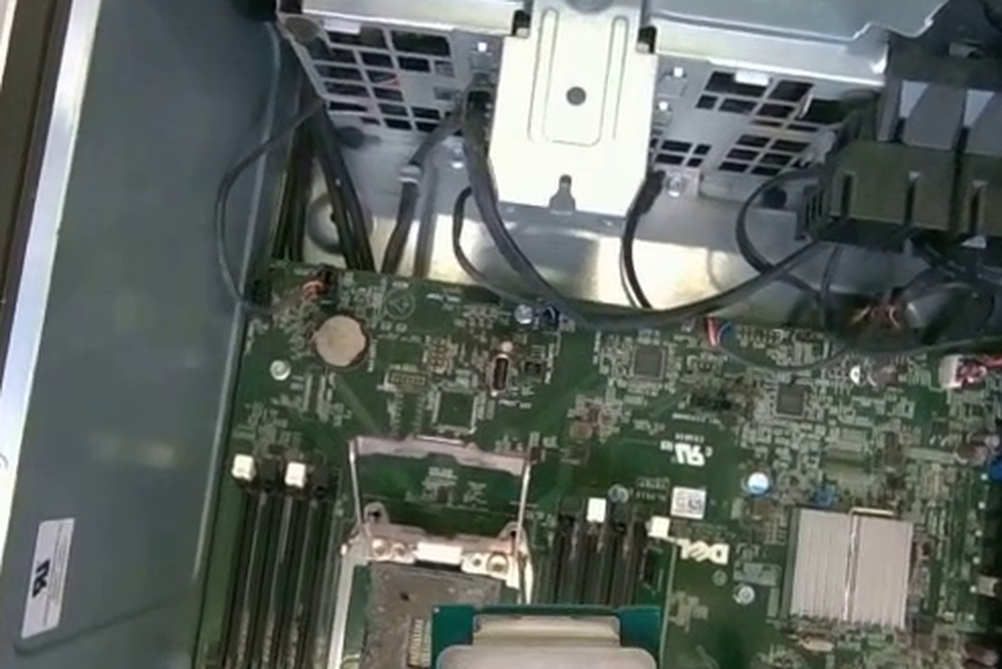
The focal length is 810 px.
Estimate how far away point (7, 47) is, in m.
0.18
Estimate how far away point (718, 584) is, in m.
0.32
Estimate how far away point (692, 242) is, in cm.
34.0
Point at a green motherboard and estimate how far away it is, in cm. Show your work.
Pixel: (797, 513)
Endpoints: (216, 528), (981, 615)
Size in pixels = sqrt((981 - 216)^2 + (615 - 528)^2) = 770 px
Real size ≈ 30.4 cm
Distance from the camera = focal length * real size / size in pixels = 810 * 30.4 / 770 = 32.0 cm
